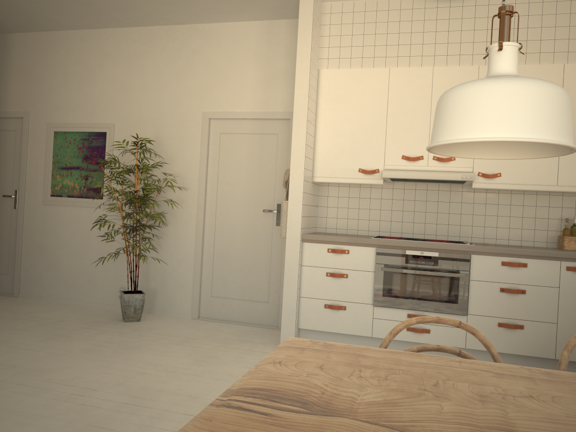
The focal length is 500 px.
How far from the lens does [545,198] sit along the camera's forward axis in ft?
13.3

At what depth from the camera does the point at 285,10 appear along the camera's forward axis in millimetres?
4473

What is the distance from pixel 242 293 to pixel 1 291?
285cm

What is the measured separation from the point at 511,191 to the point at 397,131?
1.07 m

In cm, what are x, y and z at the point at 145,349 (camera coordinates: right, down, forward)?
(-108, 104, 379)

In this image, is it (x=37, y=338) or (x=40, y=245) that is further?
(x=40, y=245)

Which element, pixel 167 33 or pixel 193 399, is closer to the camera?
pixel 193 399

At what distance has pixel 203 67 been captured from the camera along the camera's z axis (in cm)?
489

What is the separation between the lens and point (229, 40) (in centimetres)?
482

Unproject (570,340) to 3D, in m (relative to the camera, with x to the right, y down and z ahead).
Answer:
(0.77, 0.35, 1.35)

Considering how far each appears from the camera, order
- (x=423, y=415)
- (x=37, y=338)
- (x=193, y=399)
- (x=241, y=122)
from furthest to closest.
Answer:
(x=241, y=122) → (x=37, y=338) → (x=193, y=399) → (x=423, y=415)

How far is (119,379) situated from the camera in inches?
122

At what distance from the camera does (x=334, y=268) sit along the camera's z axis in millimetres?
3950

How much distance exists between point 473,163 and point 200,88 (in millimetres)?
2647

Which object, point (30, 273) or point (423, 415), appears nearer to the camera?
point (423, 415)

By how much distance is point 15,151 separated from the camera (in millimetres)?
5515

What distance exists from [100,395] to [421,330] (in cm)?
227

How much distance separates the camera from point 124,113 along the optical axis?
512 centimetres

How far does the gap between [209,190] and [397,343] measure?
228cm

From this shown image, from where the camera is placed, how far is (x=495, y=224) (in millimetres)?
4158

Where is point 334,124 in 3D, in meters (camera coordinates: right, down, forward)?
(0.39, -0.74, 4.19)

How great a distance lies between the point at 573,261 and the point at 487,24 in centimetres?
191

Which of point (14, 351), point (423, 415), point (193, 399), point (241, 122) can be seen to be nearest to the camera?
point (423, 415)
